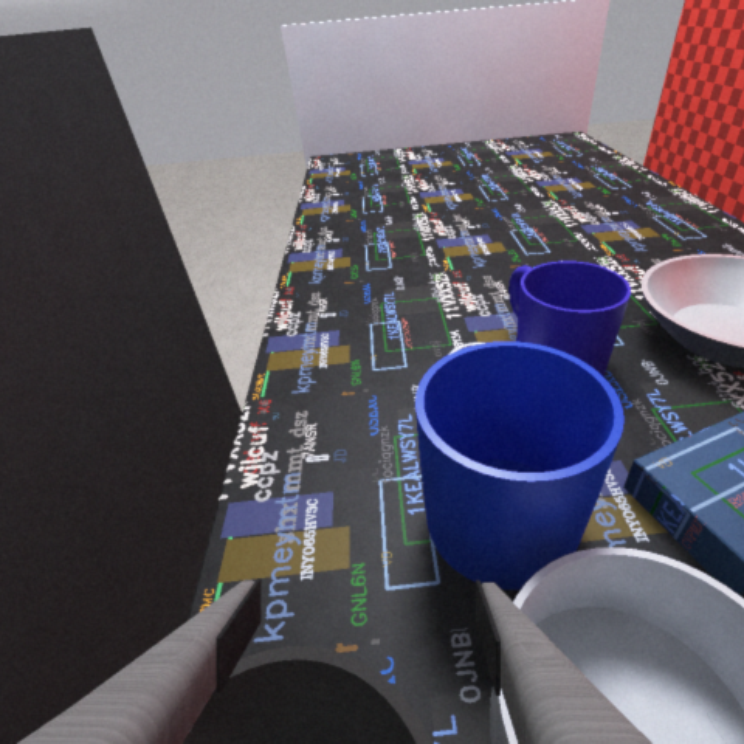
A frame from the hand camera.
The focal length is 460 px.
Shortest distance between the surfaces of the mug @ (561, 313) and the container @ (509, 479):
0.073m
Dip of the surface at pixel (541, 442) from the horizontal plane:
88 deg
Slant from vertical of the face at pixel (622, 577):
0 deg
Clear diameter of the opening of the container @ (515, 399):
0.081m
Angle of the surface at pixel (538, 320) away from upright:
2 deg
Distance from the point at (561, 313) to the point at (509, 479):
0.161m
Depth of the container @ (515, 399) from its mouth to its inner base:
0.085m
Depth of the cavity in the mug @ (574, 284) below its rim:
0.064m
